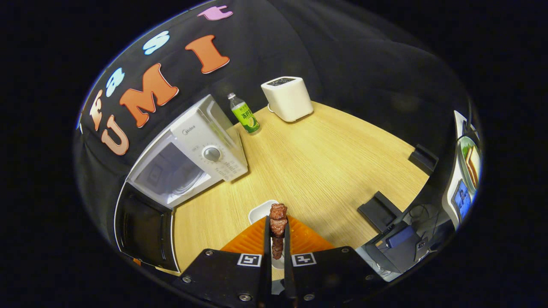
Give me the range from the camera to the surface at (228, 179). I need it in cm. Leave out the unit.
38.7
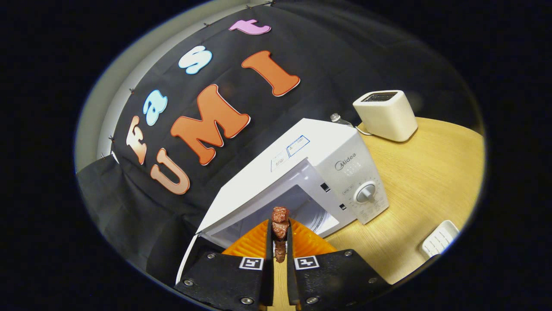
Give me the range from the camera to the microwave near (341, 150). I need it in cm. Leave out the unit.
16.3
